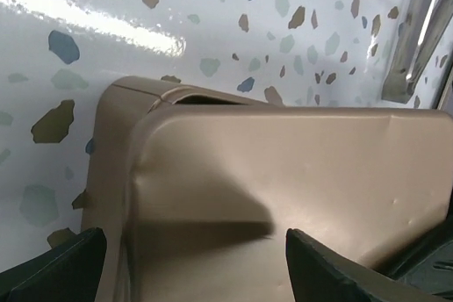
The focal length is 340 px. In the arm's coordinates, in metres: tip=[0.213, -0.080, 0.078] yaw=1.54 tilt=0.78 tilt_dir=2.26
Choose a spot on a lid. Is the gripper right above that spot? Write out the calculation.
Lid: at (277, 184)
Going straight down, the gripper lands at: (193, 233)
Error right in the image ≈ 0.031 m
Error up in the image ≈ 0.021 m
Image right, in the arm's axes = (cos(yaw), sin(yaw)) = (cos(1.54), sin(1.54)) = (0.031, 1.000)
Image up, in the arm's axes = (-sin(yaw), cos(yaw)) = (-1.000, 0.031)
Move = error right × image right + error up × image up = 0.031 × (0.031, 1.000) + 0.021 × (-1.000, 0.031) = (-0.020, 0.032) m
Goal = tip + move = (0.213, -0.080) + (-0.020, 0.032) = (0.193, -0.048) m
Distance to move = √((-0.020)² + 0.032²) = 0.038 m
Lined up (within 0.02 m)? 0.038 ≥ 0.02, so no
